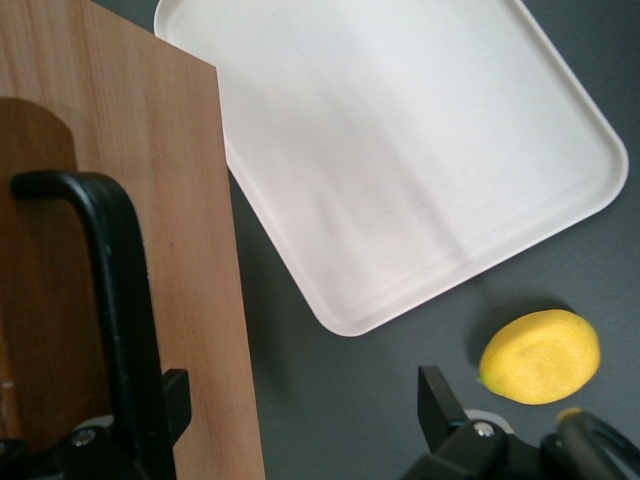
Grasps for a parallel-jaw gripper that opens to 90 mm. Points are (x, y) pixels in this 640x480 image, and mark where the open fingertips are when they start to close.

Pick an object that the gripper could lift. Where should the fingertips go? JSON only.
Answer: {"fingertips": [[471, 347], [602, 353]]}

